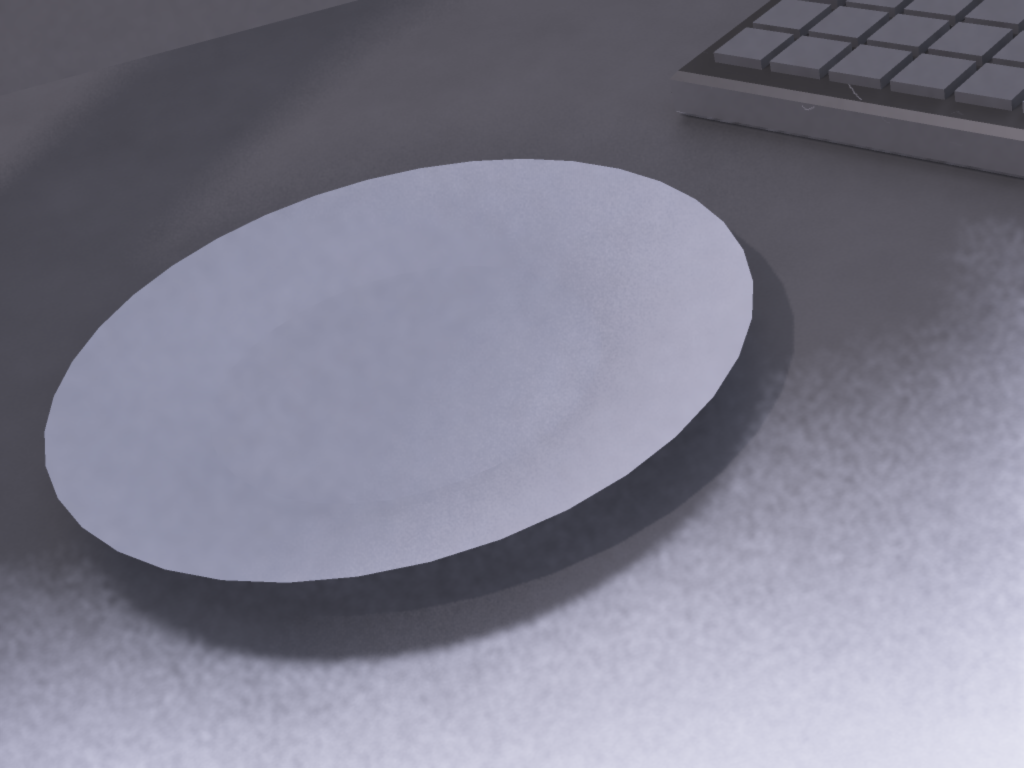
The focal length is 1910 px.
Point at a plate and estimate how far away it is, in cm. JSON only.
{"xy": [398, 370], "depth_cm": 45.7}
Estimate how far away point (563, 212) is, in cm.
48.8
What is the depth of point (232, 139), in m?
0.594
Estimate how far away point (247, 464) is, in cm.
43.8
